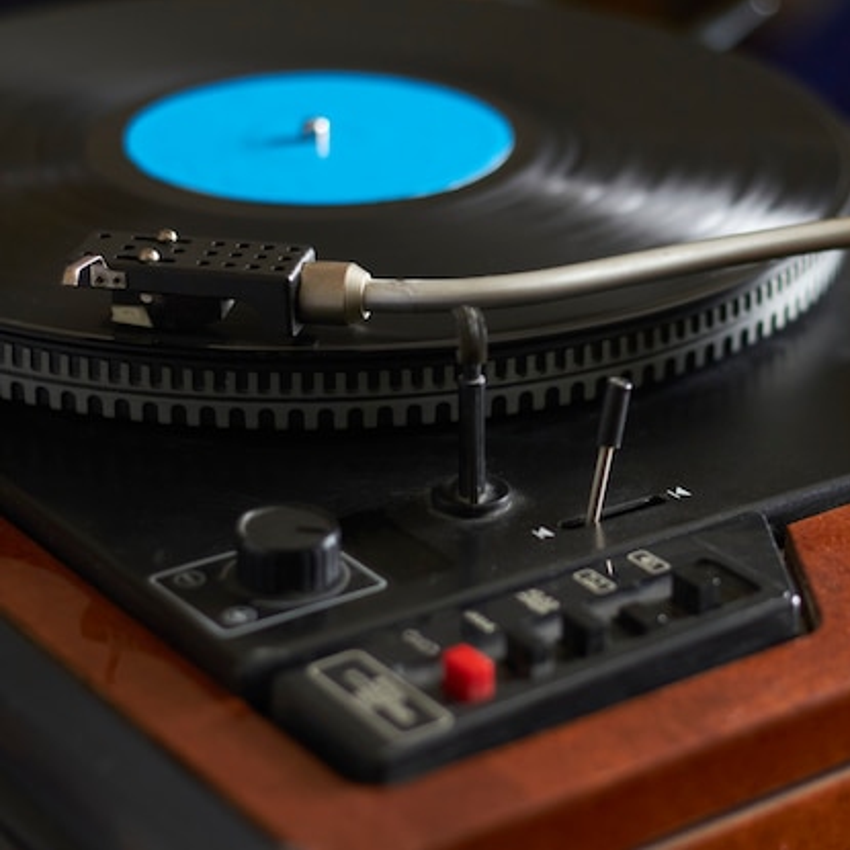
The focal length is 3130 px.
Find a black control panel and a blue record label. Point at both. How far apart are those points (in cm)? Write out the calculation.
Black control panel: at (539, 652), depth ≈ 62.2 cm
Blue record label: at (320, 138), depth ≈ 82.5 cm
Offset across the image ≈ 13.7 cm
Depth offset = 82.5 − 62.2 = 20.3 cm
Total distance = √(offset across the image² + depth offset²) = √(13.7² + 20.3²) = 24.5 cm
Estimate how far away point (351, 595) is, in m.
0.649
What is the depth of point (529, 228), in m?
0.767
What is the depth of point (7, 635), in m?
0.649
